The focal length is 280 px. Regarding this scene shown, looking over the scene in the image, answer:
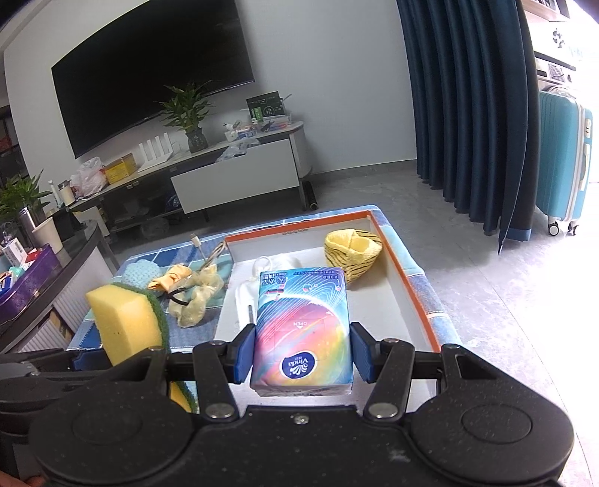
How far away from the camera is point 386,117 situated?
135.5 cm

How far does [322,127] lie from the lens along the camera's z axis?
140.6 centimetres

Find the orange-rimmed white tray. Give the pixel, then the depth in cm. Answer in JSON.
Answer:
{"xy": [408, 285], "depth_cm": 24.8}

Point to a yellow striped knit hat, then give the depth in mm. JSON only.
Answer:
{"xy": [352, 251], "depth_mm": 286}

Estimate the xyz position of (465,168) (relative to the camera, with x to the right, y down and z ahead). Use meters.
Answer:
(0.663, -0.387, 0.938)

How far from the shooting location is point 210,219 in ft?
4.933

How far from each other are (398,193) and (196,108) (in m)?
1.108

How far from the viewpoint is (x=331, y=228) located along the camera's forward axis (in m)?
0.381

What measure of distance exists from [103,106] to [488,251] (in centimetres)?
204.1

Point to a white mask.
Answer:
[251,292]

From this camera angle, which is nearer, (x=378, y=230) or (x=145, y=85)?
(x=378, y=230)

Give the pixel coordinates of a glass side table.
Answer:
(77, 250)

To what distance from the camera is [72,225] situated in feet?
2.153

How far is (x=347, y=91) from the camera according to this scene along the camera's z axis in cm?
127.5

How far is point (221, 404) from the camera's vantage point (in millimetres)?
59

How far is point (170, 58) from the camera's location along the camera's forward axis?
1038 millimetres

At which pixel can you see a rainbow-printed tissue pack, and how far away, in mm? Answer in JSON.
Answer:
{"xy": [303, 326], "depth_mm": 122}

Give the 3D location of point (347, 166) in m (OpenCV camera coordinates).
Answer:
(0.269, -0.574, 1.557)

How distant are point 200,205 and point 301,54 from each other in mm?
939

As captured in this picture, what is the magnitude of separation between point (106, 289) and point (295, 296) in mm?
121

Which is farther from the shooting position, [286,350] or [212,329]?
[212,329]

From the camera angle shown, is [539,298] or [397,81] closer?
[539,298]

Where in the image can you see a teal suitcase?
(563, 165)
